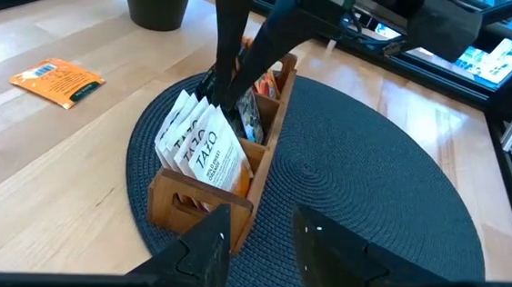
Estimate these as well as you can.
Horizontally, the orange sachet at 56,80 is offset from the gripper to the left.
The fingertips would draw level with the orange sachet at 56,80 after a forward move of twenty-four centimetres.
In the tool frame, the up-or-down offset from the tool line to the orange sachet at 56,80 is three centimetres up.
